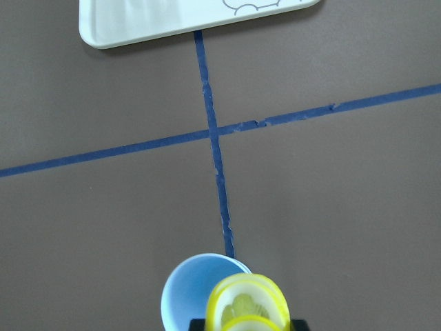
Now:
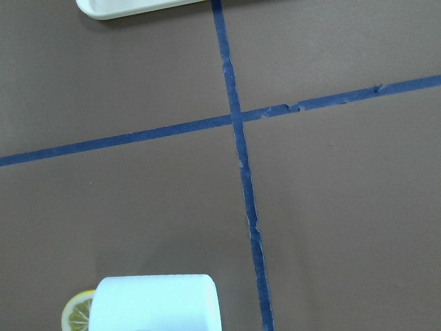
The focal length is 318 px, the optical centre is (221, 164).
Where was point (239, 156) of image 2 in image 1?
[215, 165]
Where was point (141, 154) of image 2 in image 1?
[133, 164]
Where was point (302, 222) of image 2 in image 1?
[267, 221]
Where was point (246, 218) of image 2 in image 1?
[220, 218]
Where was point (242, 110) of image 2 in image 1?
[218, 126]
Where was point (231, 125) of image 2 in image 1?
[209, 138]
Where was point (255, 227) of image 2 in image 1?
[228, 226]
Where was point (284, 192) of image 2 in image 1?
[252, 196]
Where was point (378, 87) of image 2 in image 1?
[333, 106]
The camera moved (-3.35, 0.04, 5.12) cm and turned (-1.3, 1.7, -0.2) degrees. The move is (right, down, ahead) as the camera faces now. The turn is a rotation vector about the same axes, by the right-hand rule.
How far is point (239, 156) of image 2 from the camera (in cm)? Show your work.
In image 1: (215, 165)
Lens distortion: small
Corrected for the turn = (215, 165) rotated by (1.3, -1.7, 0.2) degrees = (206, 158)
Disparity in x = 206 - 239 = -33 px
Pixels from centre = 206 - 221 = -15 px
Depth = (focal length * move right - pixels from centre * move ahead) / disparity = (318 * (-3.35) - (-15) * 5.12) / (-33) = (-1065.3 - (-76.8)) / (-33) = -988.5 / (-33) = 30.0 cm
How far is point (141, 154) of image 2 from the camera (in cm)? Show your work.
In image 1: (133, 164)
Lens distortion: small
Corrected for the turn = (133, 164) rotated by (1.3, -1.7, 0.2) degrees = (123, 156)
Disparity in x = 123 - 141 = -18 px
Pixels from centre = 123 - 221 = -98 px
Depth = (focal length * move right - pixels from centre * move ahead) / disparity = (318 * (-3.35) - (-98) * 5.12) / (-18) = (-1065.3 - (-501.76)) / (-18) = -563.54 / (-18) = 31.3 cm
